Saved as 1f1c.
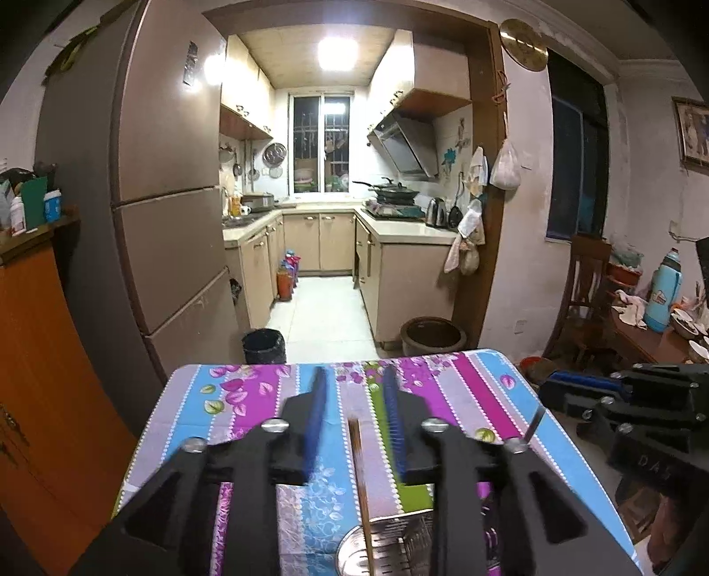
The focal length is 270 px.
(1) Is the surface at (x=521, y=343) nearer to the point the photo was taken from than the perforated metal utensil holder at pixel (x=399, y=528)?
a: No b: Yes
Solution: a
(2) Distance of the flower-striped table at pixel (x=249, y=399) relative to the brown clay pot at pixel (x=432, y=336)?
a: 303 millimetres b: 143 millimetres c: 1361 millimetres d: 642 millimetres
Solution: c
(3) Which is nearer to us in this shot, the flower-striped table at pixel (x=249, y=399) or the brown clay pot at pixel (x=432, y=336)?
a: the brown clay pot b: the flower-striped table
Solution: b
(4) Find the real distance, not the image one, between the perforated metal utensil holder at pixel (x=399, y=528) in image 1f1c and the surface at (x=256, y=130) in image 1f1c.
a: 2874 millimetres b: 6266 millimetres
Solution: a
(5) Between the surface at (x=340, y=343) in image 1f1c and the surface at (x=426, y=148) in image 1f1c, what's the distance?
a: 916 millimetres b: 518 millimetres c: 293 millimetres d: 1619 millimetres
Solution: d
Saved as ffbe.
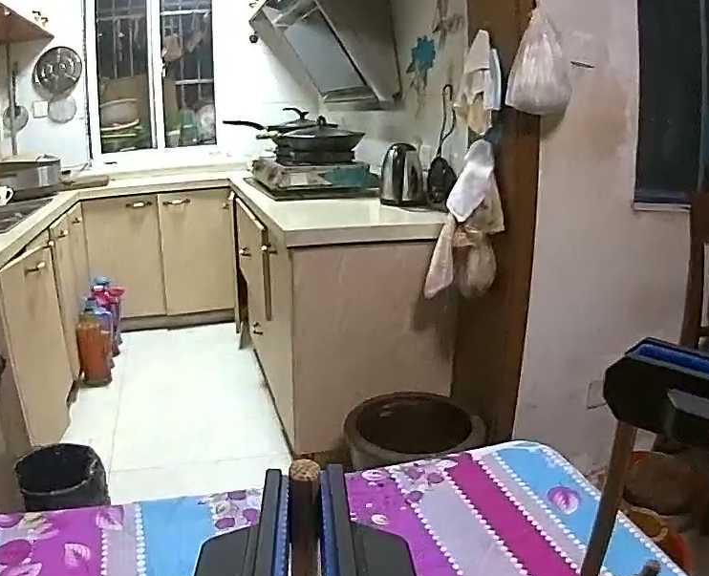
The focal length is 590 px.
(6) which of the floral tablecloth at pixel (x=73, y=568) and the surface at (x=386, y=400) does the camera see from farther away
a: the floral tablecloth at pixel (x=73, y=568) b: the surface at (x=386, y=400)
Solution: b
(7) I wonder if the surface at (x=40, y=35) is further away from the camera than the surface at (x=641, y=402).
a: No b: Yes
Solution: b
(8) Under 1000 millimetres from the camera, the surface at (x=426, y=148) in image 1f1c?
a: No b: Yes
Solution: a
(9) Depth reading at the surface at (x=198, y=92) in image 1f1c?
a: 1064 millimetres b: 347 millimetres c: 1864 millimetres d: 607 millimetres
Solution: d
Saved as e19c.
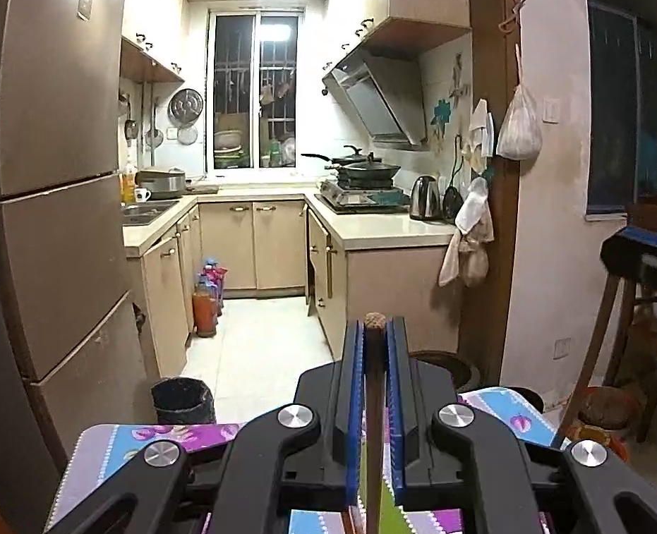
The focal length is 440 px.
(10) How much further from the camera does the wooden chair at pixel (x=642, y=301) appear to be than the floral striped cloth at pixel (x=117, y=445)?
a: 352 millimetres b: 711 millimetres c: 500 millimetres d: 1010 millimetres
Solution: d
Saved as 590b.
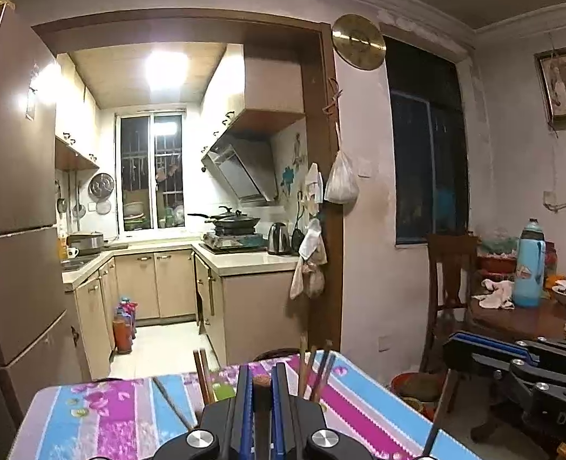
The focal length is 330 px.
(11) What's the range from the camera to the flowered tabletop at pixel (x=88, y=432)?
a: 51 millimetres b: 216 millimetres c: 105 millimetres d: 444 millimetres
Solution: d
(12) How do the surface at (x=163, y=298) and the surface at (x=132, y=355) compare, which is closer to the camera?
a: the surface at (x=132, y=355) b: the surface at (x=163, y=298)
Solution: a
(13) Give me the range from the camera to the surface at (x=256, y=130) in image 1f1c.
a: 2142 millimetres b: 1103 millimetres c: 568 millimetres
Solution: a
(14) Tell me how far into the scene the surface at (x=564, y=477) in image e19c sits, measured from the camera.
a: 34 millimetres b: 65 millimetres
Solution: b
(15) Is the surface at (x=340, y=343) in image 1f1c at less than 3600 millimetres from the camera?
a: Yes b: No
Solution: a
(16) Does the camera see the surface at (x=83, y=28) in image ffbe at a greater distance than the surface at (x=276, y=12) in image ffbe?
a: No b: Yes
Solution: b
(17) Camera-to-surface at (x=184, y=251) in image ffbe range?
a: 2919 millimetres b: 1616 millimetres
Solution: a
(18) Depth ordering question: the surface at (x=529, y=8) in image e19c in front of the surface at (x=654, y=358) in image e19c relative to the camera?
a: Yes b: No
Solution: a
